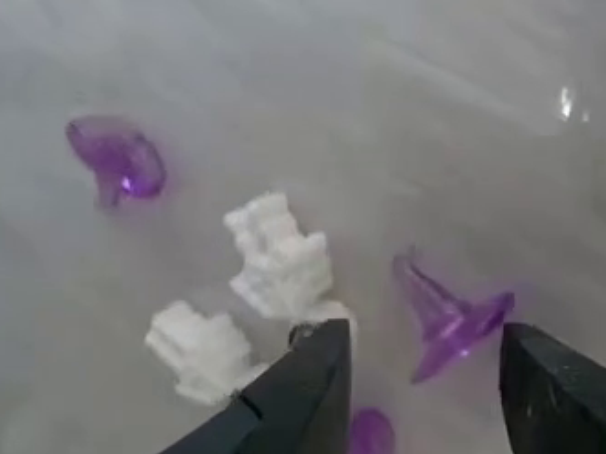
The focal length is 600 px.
[request] Is the purple cone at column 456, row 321's pixel x-coordinate less than half the image width?
[reply] no
[request] To centre the purple cone, which direction would be productive to pan, left or right?
[reply] right
